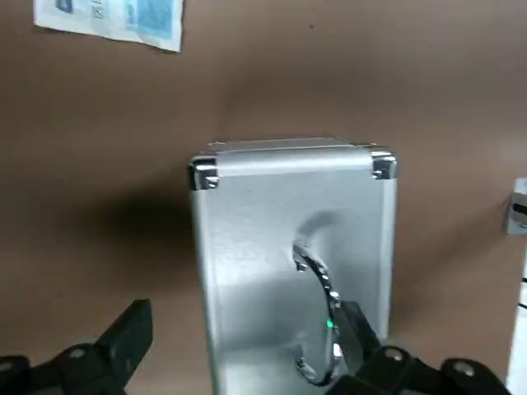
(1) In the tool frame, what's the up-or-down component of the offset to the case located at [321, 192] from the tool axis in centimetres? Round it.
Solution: Jog 5 centimeters up.
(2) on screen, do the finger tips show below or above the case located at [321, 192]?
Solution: In the photo, the finger tips are below the case located at [321, 192].
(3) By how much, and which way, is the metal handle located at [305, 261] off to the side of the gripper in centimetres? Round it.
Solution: 4 centimeters to the right, approximately.
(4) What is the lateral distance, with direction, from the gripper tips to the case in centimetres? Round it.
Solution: 5 centimeters to the right, approximately.
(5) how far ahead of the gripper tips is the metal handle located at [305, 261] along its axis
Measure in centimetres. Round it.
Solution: Roughly 9 centimeters ahead of the tips.
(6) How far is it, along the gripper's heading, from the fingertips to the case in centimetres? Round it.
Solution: That'd be 9 centimeters.
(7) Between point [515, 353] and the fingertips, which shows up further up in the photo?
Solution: The fingertips are further up in the photo.
